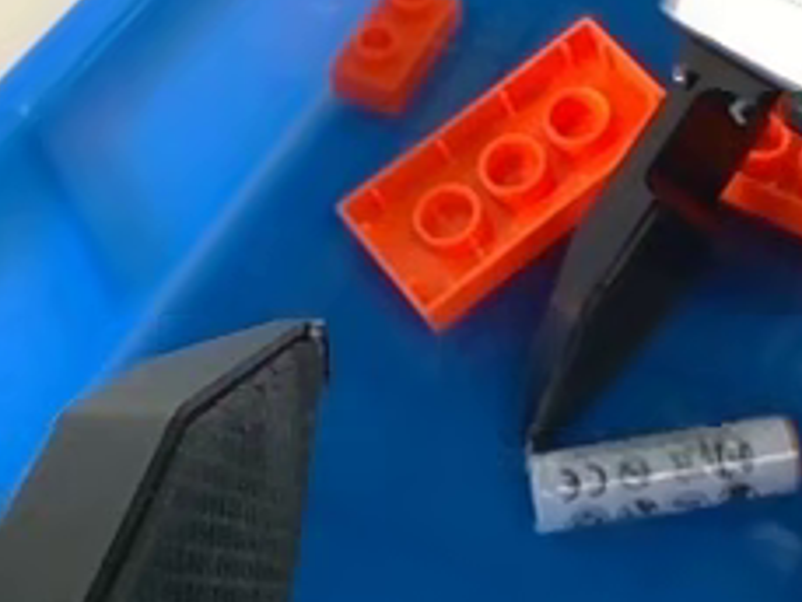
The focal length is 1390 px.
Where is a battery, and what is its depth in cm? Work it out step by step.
Position in the image: (663, 474)
Edges: (535, 494), (798, 454)
Size in pixels = √((798 − 535)² + (494 − 454)²) = 266 px
Real size ≈ 4.4 cm
Depth = focal length × real size / size in pixels = 1390 × 4.4 / 266 = 23.0 cm
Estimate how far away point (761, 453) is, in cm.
22.9
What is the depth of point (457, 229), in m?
0.251
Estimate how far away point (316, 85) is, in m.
0.272
